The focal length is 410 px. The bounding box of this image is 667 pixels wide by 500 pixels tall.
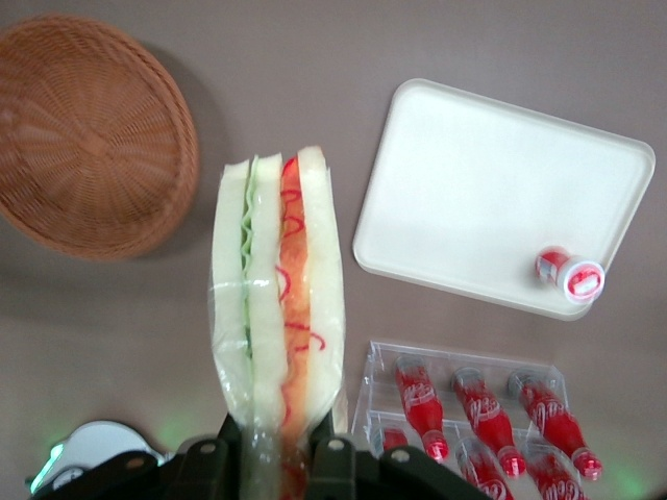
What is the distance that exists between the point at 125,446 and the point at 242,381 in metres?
0.691

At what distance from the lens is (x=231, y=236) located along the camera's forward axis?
0.148 metres

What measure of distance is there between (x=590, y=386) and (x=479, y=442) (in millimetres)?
230

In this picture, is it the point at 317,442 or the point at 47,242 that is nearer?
the point at 317,442

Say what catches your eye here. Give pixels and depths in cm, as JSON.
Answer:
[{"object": "basket", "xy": [89, 136], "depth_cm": 53.1}, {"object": "sandwich", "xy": [276, 302], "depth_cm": 13.8}]

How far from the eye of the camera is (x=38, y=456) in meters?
0.702

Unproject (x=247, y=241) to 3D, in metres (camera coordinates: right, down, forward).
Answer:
(-0.032, -0.005, 0.145)

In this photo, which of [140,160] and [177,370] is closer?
[140,160]

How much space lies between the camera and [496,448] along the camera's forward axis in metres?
0.544

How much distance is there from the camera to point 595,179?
56.2 centimetres

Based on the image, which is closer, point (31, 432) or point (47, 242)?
point (47, 242)

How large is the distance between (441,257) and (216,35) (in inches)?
16.83

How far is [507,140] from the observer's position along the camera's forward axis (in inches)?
21.57

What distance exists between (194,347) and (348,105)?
43.5 centimetres

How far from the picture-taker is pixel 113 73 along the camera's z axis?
50.9cm

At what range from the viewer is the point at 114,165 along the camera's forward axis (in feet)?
1.775

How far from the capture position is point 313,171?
6.20 inches

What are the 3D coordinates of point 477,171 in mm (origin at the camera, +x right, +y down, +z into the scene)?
(196, -116, 560)
